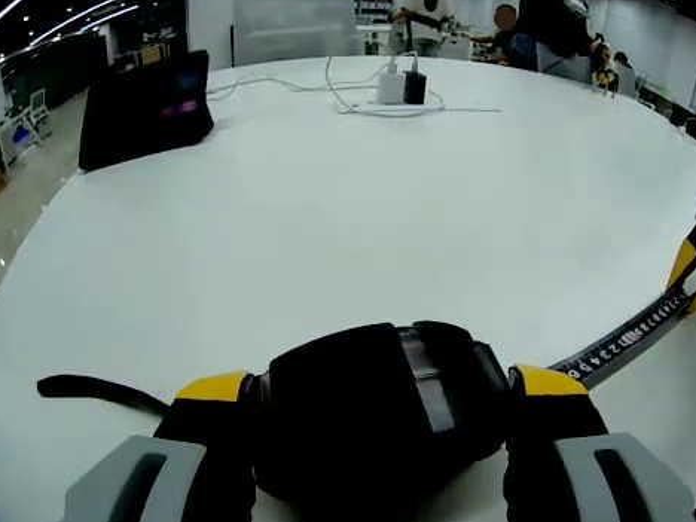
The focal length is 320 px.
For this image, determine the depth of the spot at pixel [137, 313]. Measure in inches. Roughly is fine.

About 7 in

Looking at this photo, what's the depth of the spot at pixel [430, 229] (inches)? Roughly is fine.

About 10 in

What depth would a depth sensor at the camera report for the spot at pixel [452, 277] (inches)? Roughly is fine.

About 8 in

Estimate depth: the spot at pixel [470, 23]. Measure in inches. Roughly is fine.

About 177 in

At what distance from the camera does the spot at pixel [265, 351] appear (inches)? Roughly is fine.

About 7 in

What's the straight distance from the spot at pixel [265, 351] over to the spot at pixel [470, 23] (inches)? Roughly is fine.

About 267 in

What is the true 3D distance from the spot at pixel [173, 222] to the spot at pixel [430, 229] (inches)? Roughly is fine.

About 9 in

